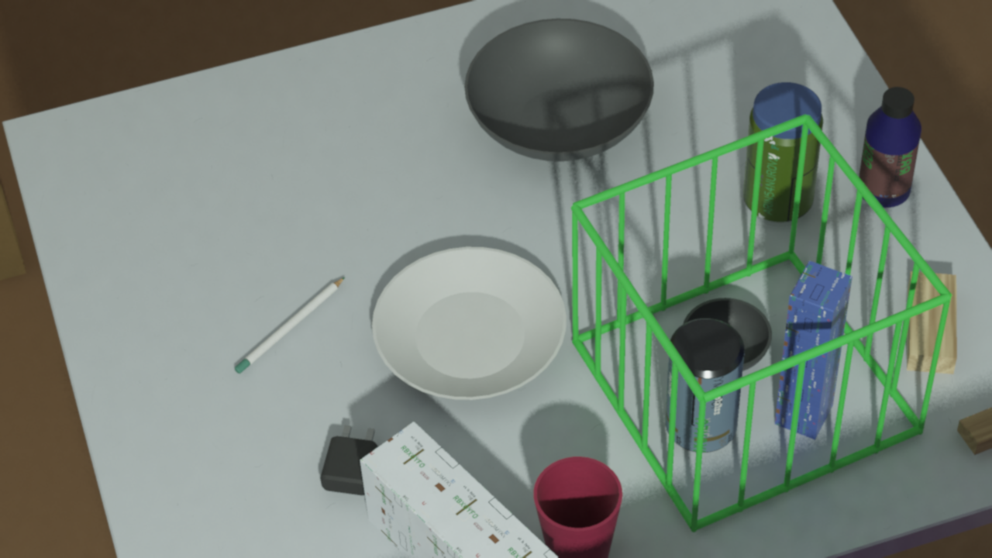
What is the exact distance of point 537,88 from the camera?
2.260 meters

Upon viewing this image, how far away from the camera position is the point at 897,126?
2.069 meters

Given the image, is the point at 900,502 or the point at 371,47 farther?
the point at 371,47

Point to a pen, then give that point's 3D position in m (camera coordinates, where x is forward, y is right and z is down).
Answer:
(287, 326), at (2.066, -0.199, 0.046)

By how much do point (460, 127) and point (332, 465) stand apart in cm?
45.1

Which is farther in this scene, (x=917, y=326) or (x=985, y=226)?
(x=985, y=226)

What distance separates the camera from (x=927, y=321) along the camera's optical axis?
6.636 ft

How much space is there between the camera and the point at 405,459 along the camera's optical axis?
1.856 m

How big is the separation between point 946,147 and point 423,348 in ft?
4.961

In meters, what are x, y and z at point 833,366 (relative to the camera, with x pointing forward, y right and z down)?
(1.921, 0.301, 0.078)

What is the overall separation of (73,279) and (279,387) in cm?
25.2

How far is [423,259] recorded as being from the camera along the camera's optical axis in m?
2.091

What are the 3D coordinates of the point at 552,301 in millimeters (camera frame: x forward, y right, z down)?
(2058, 54, 22)

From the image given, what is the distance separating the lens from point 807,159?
206.9 centimetres

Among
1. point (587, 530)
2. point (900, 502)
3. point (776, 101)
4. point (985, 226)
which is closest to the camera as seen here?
point (587, 530)

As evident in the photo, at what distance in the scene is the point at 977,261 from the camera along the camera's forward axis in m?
2.099

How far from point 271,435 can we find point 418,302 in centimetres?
19.8

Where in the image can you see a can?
(712, 370)

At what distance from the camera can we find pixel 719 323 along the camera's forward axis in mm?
1906
